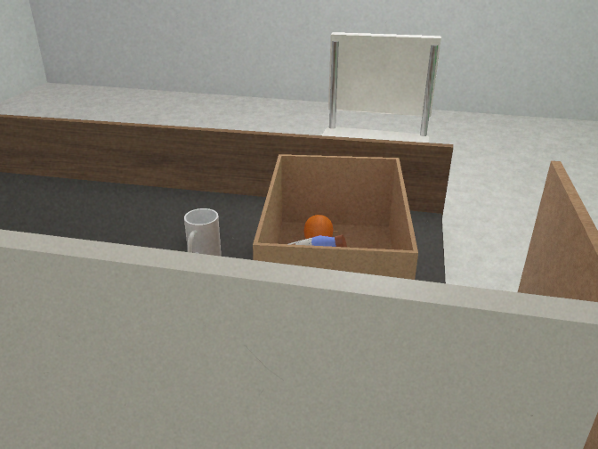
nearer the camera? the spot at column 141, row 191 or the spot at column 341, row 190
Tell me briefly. It looks like the spot at column 341, row 190 is nearer.
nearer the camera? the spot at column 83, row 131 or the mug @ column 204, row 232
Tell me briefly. It looks like the mug @ column 204, row 232 is nearer.
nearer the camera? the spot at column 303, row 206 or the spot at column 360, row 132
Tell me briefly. It looks like the spot at column 303, row 206 is nearer.
